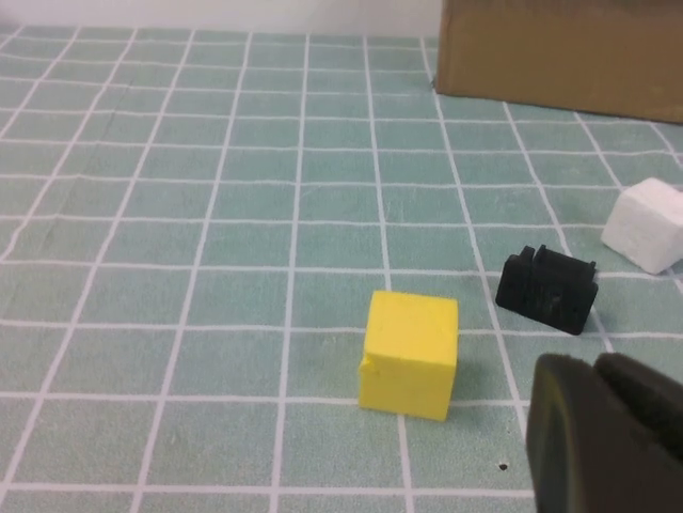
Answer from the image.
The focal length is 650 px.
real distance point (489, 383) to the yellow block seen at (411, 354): 53mm
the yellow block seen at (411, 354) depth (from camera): 240mm
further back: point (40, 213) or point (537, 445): point (40, 213)
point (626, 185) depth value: 393mm
